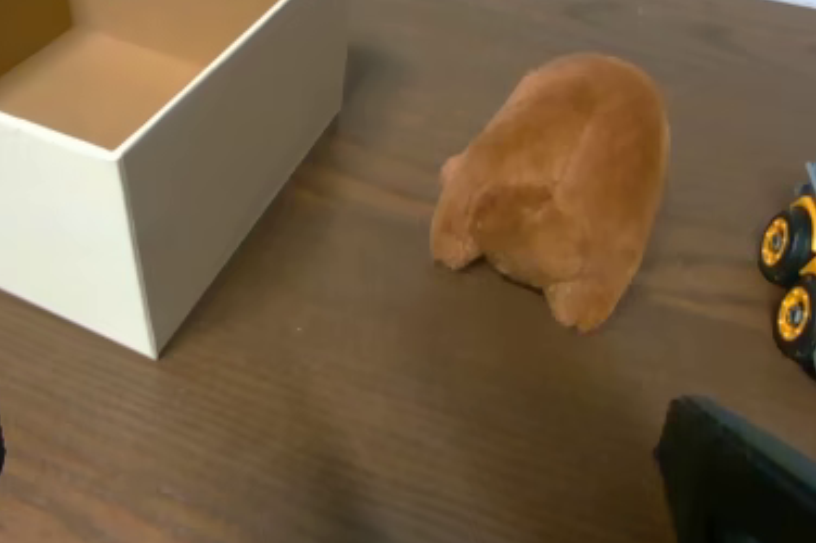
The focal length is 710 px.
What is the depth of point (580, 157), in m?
0.262
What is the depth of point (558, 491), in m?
0.242
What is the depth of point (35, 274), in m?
0.265
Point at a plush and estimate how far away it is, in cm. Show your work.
Position in the image: (550, 200)
Opposite edges: (510, 277), (619, 60)
Size in the image = √((619 - 510)² + (277 - 60)²) = 243 px
Actual size ≈ 9.8 cm
Distance = focal length · actual size / size in the image = 710 · 9.8 / 243 = 28.6 cm
